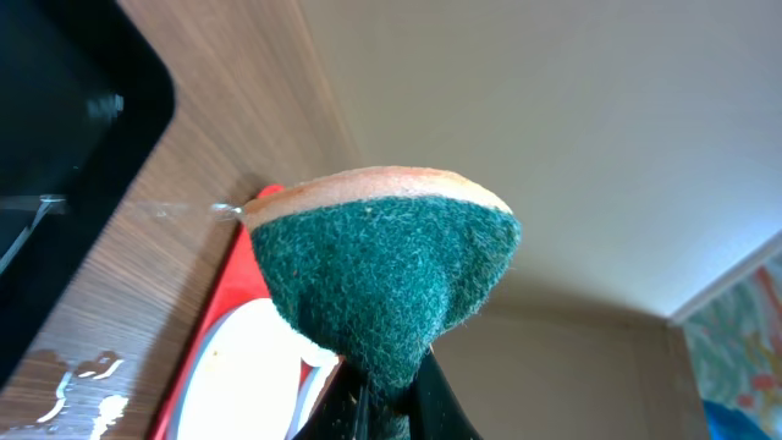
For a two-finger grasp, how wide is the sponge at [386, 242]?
5 cm

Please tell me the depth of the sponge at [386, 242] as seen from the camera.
8 cm

